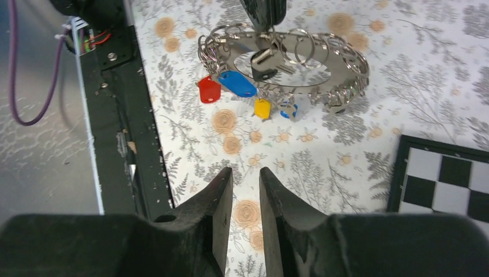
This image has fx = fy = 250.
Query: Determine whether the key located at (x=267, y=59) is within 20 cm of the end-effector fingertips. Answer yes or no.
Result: yes
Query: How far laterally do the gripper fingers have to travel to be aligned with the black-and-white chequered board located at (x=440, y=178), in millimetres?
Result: 246 mm to the right
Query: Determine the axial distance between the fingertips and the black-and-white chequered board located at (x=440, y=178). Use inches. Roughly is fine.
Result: around 3 in
